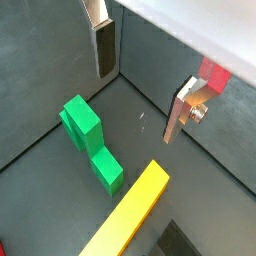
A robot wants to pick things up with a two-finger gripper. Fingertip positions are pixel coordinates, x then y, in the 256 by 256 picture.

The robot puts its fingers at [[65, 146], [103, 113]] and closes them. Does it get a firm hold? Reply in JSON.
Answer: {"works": true}

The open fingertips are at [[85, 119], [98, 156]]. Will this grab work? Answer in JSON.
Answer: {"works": false, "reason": "finger_hits_object"}

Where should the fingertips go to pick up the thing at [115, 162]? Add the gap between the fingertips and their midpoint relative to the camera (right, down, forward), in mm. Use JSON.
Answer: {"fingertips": [[70, 146], [100, 115]], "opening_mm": 67, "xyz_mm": [-66, 1, 269]}

